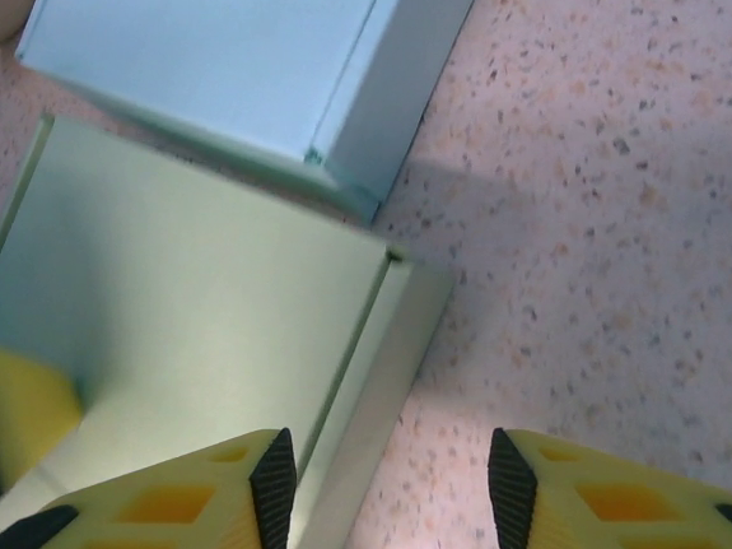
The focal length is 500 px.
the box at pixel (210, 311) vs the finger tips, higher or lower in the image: Higher.
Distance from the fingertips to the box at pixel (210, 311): 7 cm.
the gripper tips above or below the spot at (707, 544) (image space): Above.
